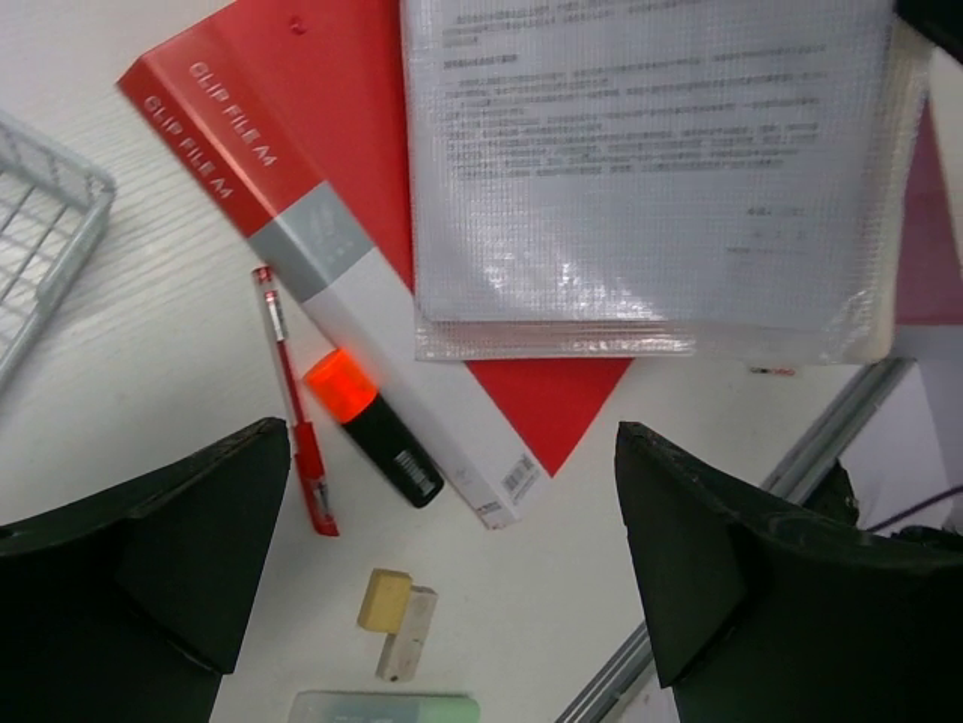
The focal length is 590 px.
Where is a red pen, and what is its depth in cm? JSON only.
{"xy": [309, 463], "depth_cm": 31.5}
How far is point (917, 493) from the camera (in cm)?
68.9
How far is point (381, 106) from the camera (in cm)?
31.6
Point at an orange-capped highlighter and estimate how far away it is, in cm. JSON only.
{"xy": [342, 387], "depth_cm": 31.5}
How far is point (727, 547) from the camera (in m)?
0.08
